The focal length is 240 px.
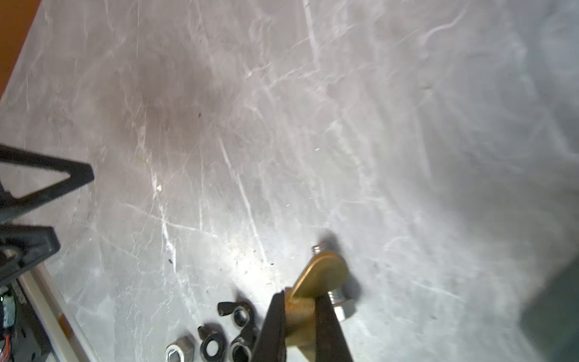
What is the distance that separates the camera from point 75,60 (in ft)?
1.16

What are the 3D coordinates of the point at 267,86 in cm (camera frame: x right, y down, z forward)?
(-2.0, -8.4, 22.6)

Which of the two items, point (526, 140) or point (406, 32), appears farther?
point (406, 32)

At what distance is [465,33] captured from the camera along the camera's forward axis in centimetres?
16.3

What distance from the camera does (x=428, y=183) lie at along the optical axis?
17.0 centimetres

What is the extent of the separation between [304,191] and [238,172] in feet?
0.23

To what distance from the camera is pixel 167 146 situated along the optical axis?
0.27 metres

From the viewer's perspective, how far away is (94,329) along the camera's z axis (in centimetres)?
30.5

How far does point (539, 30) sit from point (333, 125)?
0.15m

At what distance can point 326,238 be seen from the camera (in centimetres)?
19.8

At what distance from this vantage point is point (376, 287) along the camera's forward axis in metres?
0.18

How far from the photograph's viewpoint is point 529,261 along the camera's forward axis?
146 millimetres

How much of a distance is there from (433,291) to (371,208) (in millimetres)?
66

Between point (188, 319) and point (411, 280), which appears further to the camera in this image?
point (188, 319)

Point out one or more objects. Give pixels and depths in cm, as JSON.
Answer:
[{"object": "nuts", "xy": [210, 346], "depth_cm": 23.8}, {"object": "counter", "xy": [247, 256], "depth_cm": 22.7}]

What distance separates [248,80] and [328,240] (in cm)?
15.9

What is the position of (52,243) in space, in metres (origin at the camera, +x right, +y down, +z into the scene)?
(-0.126, 0.031, 0.138)

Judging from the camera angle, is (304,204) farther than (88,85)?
No
